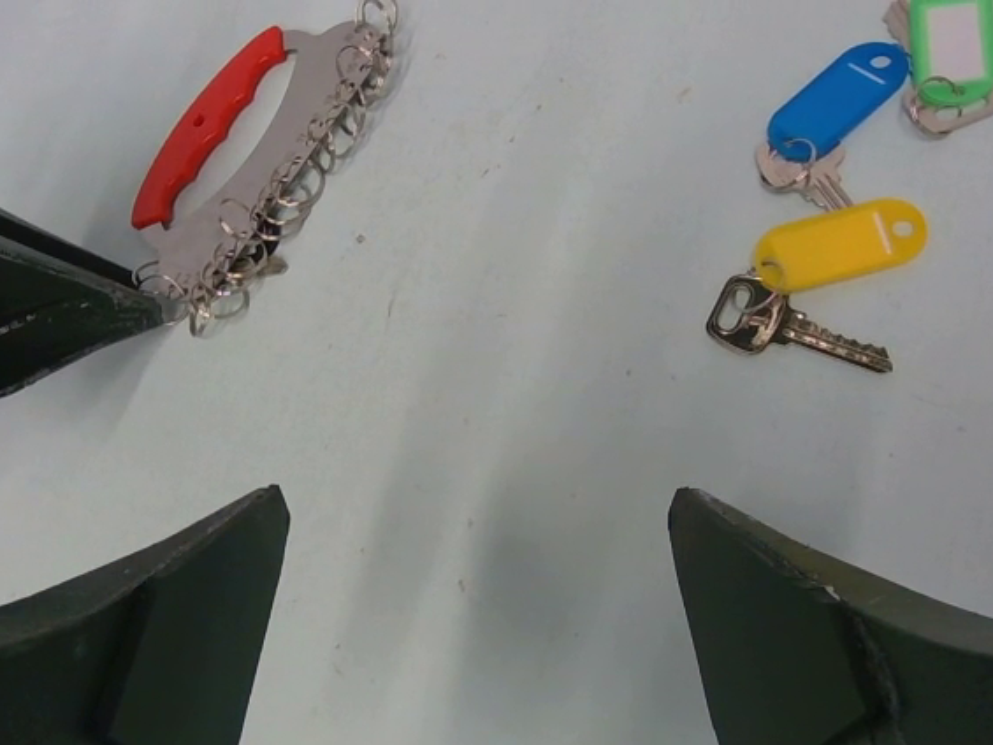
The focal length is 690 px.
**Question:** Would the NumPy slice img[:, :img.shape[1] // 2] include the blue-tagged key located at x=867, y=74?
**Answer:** No

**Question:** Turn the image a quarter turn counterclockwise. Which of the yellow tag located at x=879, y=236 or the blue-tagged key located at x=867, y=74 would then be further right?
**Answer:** The yellow tag

